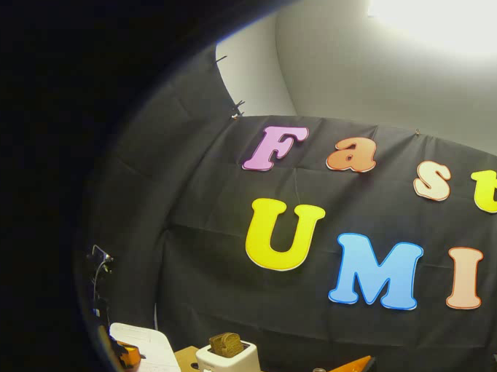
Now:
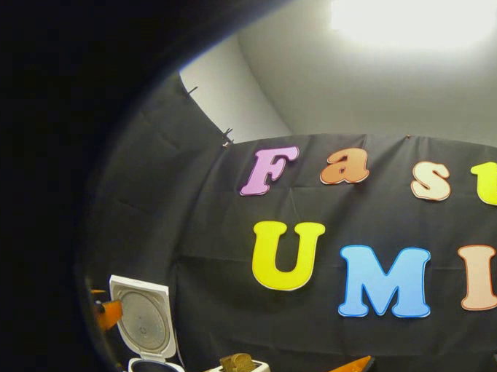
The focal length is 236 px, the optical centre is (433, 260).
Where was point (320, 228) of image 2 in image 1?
[320, 213]
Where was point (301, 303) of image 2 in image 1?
[291, 285]
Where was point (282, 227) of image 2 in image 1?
[281, 206]
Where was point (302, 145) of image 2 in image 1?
[312, 127]
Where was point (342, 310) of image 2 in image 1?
[332, 296]
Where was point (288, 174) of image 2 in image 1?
[294, 154]
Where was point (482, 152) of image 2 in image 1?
[484, 159]
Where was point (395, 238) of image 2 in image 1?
[391, 231]
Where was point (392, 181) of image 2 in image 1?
[396, 175]
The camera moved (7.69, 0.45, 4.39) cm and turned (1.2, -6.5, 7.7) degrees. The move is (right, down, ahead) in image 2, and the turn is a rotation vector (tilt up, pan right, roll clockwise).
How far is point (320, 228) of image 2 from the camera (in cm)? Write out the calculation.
In image 1: (320, 213)
Lens distortion: too large to triangulate
Estimated depth ≈ 89.2 cm
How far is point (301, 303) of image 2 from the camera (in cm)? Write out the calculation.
In image 1: (291, 285)
Lens distortion: too large to triangulate
Estimated depth ≈ 80.6 cm
